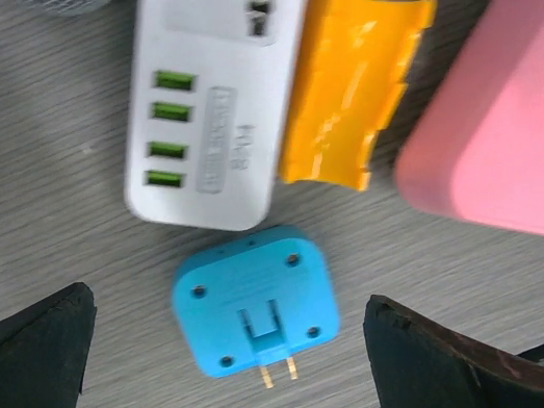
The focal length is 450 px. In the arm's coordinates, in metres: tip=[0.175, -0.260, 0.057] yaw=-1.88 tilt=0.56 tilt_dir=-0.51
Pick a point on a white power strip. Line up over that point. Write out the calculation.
White power strip: pixel (215, 46)
Spot straight below the gripper: (220, 271)
Error right in the image ≈ -0.002 m
Error up in the image ≈ 0.080 m
Image right, in the arm's axes = (cos(yaw), sin(yaw)) = (cos(-1.88), sin(-1.88)) = (-0.304, -0.953)
Image up, in the arm's axes = (-sin(yaw), cos(yaw)) = (0.953, -0.304)
Move = error right × image right + error up × image up = -0.002 × (-0.304, -0.953) + 0.080 × (0.953, -0.304) = (0.077, -0.022) m
New position = tip + move = (0.175, -0.260) + (0.077, -0.022) = (0.252, -0.282) m
Distance to move = √(0.077² + (-0.022)²) = 0.080 m
Already lined up (within 0.02 m)? 0.080 ≥ 0.02, so no
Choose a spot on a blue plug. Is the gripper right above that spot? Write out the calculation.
Blue plug: pixel (253, 296)
Spot straight below the gripper: (220, 271)
Error right in the image ≈ 0.014 m
Error up in the image ≈ -0.012 m
Image right, in the arm's axes = (cos(yaw), sin(yaw)) = (cos(-1.88), sin(-1.88)) = (-0.304, -0.953)
Image up, in the arm's axes = (-sin(yaw), cos(yaw)) = (0.953, -0.304)
Move = error right × image right + error up × image up = 0.014 × (-0.304, -0.953) + (-0.012) × (0.953, -0.304) = (-0.016, -0.010) m
New position = tip + move = (0.175, -0.260) + (-0.016, -0.010) = (0.159, -0.270) m
Distance to move = √((-0.016)² + (-0.010)²) = 0.019 m
Lined up (within 0.02 m)? 0.019 < 0.02, so yes
